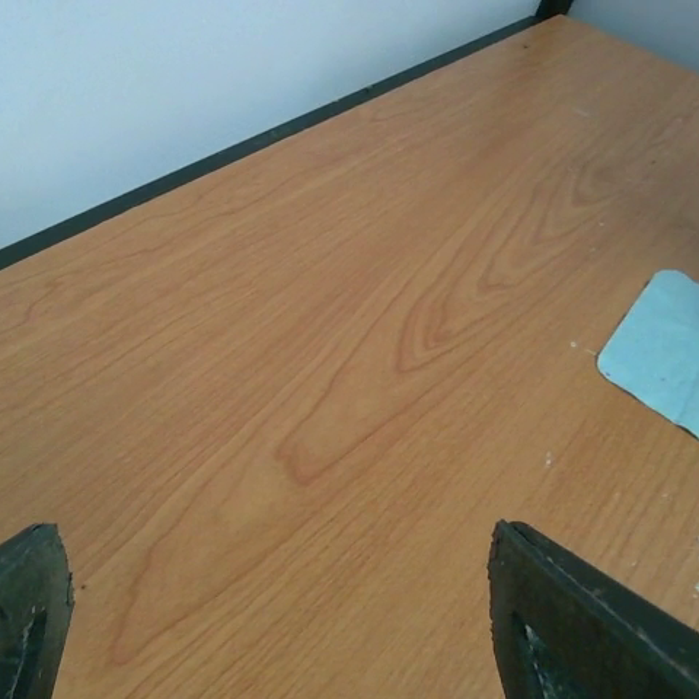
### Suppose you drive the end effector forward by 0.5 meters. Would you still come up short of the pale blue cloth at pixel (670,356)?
No

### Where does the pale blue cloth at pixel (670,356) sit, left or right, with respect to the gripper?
Right

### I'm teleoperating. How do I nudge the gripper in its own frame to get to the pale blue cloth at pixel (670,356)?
0.244 meters to the right, 0.077 meters down, 0.247 meters forward

